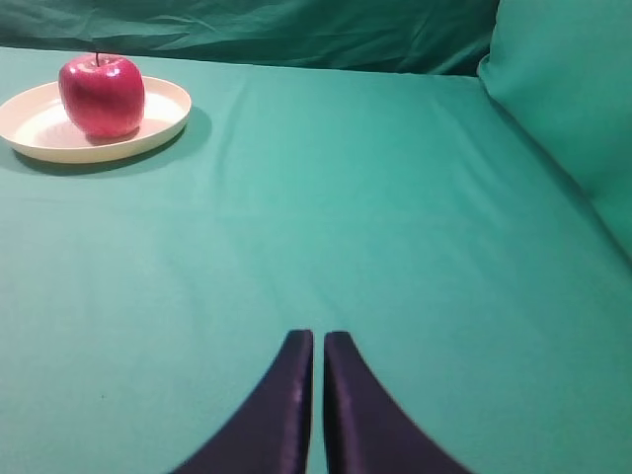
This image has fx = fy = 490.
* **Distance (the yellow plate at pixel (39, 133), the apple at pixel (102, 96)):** 9.4 centimetres
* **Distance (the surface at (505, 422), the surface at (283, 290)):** 15.1 centimetres
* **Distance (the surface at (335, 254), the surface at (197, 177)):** 15.9 centimetres
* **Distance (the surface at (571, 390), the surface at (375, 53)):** 54.7 centimetres
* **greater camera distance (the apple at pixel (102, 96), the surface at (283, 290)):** the apple at pixel (102, 96)
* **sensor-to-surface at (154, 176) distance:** 43.6 centimetres
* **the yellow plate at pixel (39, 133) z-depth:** 48.5 centimetres
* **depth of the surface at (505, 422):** 25.6 centimetres
